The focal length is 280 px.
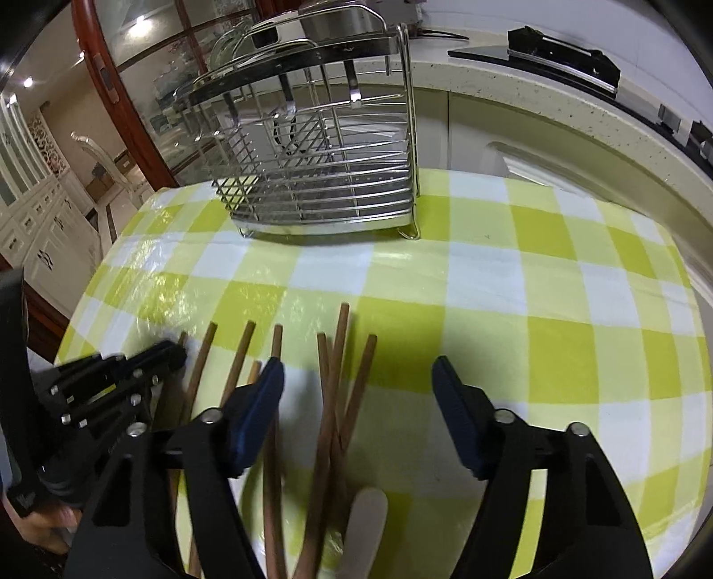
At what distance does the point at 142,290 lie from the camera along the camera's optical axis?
23.4cm

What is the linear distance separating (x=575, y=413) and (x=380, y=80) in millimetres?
423

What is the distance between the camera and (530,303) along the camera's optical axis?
6.25 inches

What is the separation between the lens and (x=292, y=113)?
4.54 inches

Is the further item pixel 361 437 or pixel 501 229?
pixel 501 229

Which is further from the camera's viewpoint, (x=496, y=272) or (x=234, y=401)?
(x=496, y=272)

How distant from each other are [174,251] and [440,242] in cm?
27.6

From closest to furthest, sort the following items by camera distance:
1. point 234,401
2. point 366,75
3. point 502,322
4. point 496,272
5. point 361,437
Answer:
1. point 234,401
2. point 361,437
3. point 502,322
4. point 496,272
5. point 366,75

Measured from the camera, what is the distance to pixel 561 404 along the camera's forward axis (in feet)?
0.393

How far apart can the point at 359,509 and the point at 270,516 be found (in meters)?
0.053

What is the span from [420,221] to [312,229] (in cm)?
8.8

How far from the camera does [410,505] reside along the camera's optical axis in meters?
0.109

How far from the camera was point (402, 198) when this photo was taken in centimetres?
17.5

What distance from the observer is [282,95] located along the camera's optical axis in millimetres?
452

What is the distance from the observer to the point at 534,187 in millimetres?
221

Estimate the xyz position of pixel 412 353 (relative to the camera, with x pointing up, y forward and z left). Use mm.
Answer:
(-35, 156, -31)

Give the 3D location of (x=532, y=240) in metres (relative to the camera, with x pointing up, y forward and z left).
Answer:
(0.044, 0.187, -0.141)
